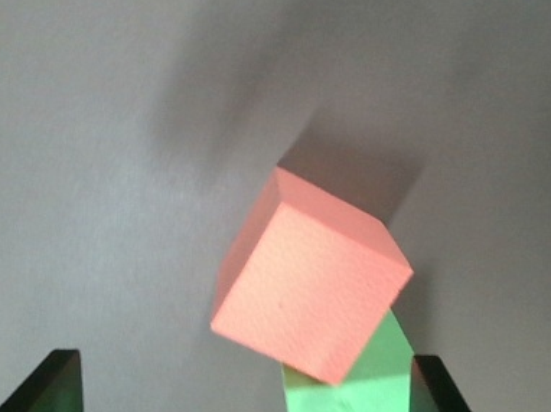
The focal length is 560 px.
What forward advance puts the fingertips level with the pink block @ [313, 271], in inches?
About 2.2 inches.

